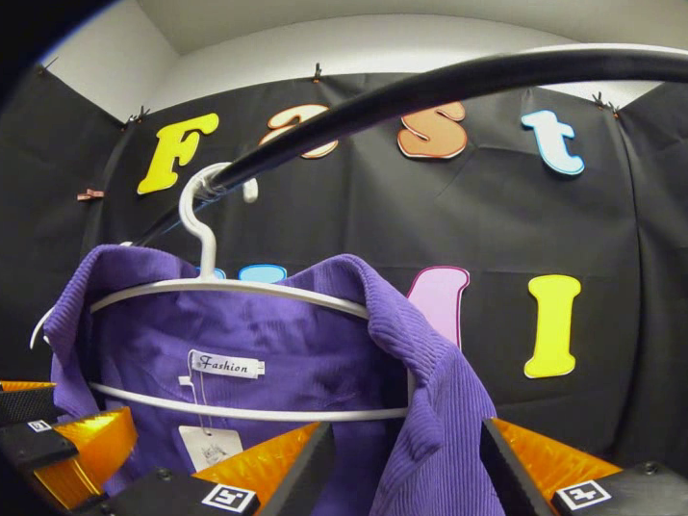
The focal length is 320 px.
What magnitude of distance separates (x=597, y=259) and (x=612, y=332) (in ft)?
0.773

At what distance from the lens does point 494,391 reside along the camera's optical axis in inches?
22.96

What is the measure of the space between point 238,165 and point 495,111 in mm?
871

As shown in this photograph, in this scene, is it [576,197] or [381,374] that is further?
[576,197]

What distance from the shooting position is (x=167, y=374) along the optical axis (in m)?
0.180

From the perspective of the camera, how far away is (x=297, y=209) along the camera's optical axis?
2.446 feet

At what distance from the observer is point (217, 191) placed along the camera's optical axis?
194 millimetres

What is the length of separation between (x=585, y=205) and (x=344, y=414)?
2.814 ft

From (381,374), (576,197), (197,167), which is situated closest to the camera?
(381,374)

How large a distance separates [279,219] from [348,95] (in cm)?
48.4

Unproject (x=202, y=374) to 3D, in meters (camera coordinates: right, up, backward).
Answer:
(-0.102, -0.086, -0.185)

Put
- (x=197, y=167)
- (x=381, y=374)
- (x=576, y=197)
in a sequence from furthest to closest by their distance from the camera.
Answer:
(x=197, y=167), (x=576, y=197), (x=381, y=374)

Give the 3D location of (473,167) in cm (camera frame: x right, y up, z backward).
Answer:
(32.0, 27.3, -71.0)

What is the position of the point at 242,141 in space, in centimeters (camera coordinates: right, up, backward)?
(-31.3, 39.1, -82.5)

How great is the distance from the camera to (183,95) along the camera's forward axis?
45.99 inches

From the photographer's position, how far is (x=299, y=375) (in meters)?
0.191

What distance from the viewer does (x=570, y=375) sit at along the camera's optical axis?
0.560m

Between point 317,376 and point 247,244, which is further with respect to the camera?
point 247,244

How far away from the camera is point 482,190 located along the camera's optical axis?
27.27 inches

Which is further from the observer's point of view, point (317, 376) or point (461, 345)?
point (461, 345)

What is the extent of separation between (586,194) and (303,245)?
78.3cm

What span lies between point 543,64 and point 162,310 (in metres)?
0.256

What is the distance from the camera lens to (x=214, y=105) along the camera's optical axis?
0.894m
